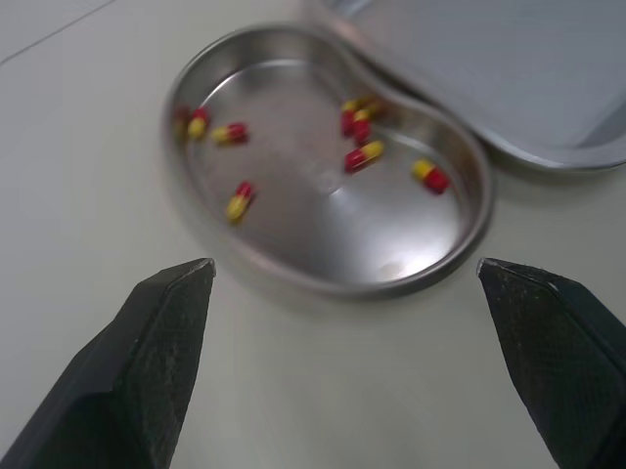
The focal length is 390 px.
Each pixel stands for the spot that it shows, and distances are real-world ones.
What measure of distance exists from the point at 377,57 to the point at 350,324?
0.140m

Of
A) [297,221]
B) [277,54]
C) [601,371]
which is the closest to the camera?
[601,371]

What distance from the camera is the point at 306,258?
18.0 centimetres

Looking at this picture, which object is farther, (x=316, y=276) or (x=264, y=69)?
(x=264, y=69)

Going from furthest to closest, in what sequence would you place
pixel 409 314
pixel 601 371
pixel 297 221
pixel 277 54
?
pixel 277 54, pixel 297 221, pixel 409 314, pixel 601 371

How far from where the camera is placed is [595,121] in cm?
20.2

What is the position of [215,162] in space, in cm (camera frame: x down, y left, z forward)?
(-3.8, 5.4, 20.5)

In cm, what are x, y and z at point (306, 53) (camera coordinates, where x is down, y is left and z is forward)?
(-10.6, 0.7, 22.5)

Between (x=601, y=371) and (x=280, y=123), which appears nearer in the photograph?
(x=601, y=371)

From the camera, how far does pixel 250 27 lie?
219mm

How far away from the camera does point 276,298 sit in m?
0.170

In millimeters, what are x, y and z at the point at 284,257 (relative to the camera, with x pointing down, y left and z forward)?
(11, 16, 179)

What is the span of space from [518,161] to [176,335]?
169 millimetres

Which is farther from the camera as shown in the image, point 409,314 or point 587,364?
point 409,314

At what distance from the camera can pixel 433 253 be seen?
176 millimetres

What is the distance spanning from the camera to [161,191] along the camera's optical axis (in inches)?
8.01

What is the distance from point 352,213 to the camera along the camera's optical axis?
0.635ft

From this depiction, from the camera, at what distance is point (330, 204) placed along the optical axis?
0.645 ft

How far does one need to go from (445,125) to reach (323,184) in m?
0.067

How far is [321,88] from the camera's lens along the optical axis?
222mm

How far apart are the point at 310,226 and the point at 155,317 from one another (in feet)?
0.426

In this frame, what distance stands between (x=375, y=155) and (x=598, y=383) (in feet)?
0.515

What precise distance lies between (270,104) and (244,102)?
1.6cm
